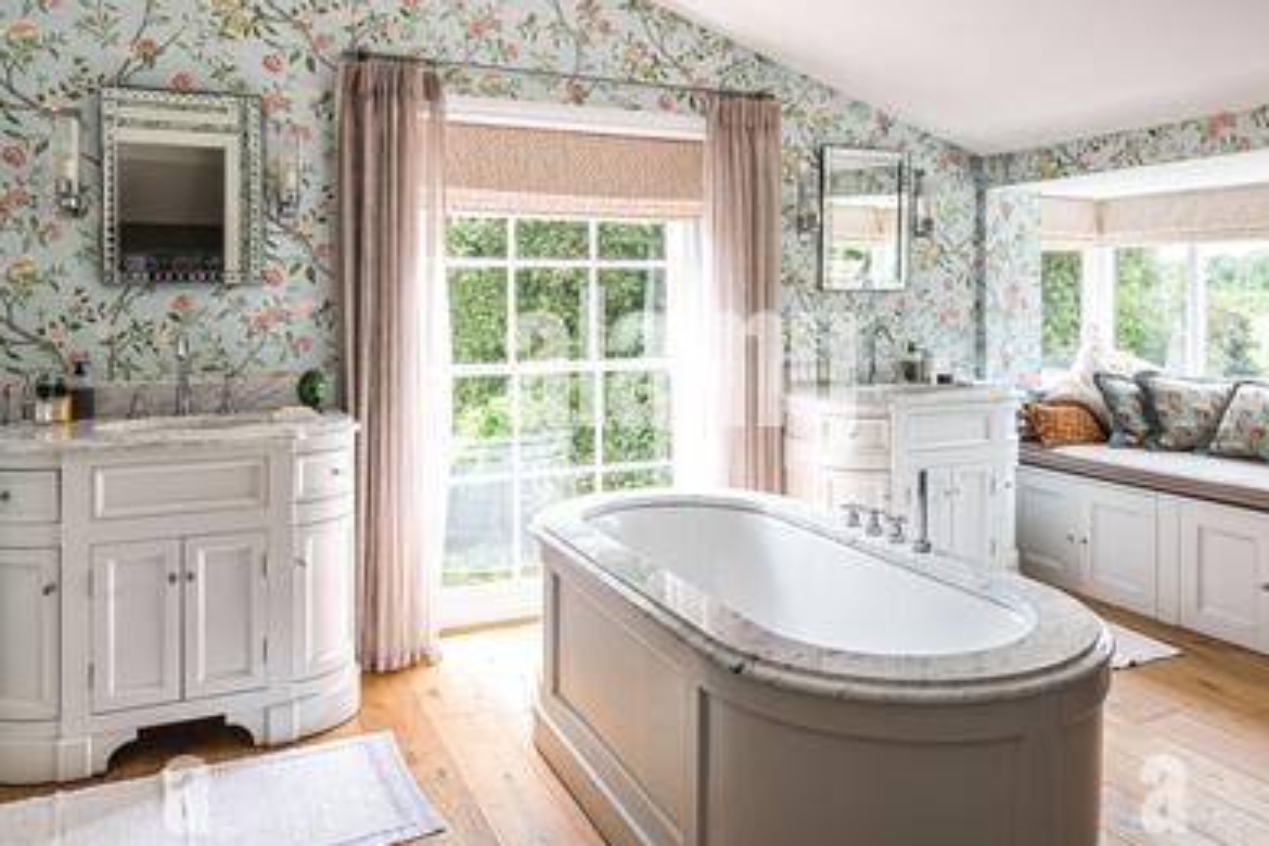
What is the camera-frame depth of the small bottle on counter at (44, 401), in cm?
312.3
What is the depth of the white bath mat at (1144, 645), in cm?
387.9
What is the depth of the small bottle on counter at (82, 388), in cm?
328.5
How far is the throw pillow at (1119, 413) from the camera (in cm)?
491.4
